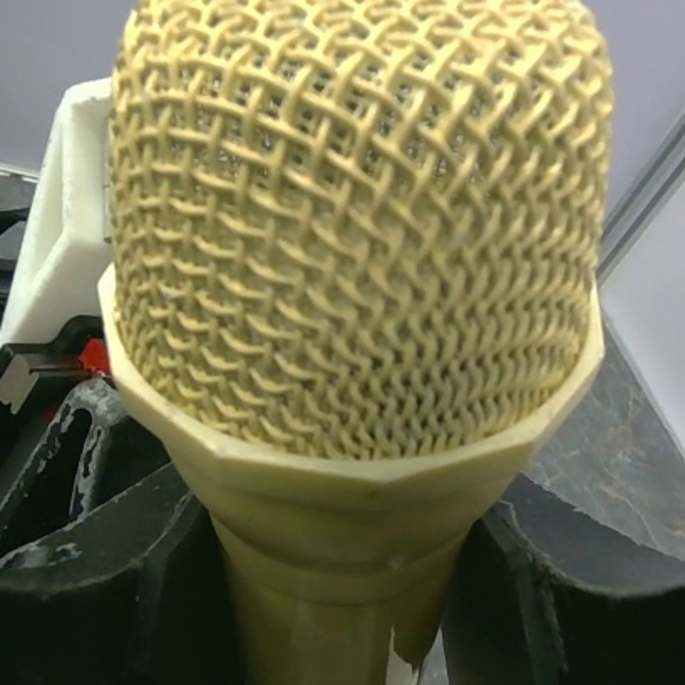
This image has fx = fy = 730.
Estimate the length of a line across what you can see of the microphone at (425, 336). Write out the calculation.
Real size ≈ 5.1 cm
Edges: (106, 324), (601, 344)
Size in the image = √((601 − 106)² + (344 − 324)²) = 495 px
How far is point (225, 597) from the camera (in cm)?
9.8
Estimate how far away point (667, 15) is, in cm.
63.8
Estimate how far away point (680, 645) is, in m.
0.042
